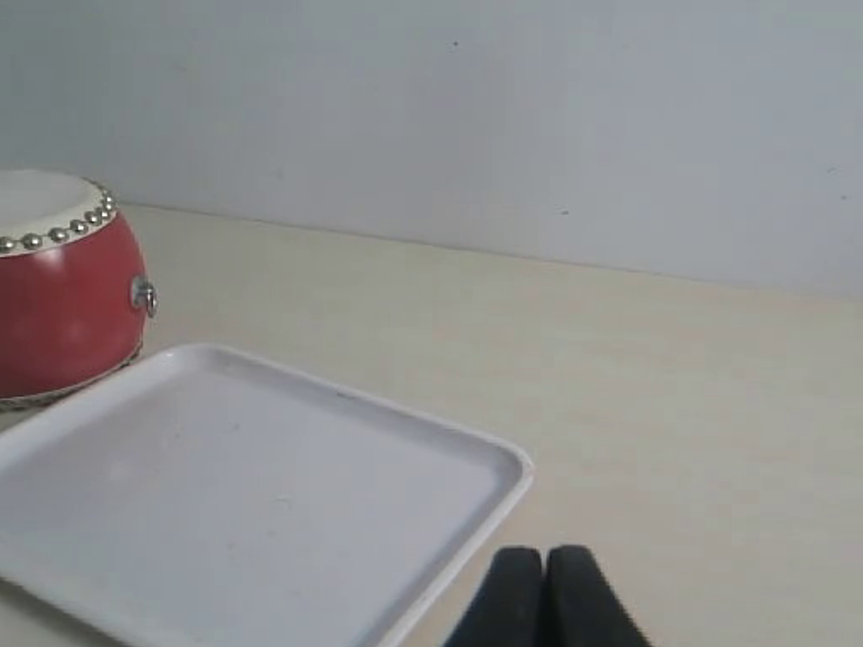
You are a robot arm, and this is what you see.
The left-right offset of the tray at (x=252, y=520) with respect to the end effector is 0.136 m to the left.
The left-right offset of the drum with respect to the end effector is 0.245 m to the left.
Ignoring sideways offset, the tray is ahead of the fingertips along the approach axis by 0.255 m.
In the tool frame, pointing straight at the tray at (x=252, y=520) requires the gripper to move down.
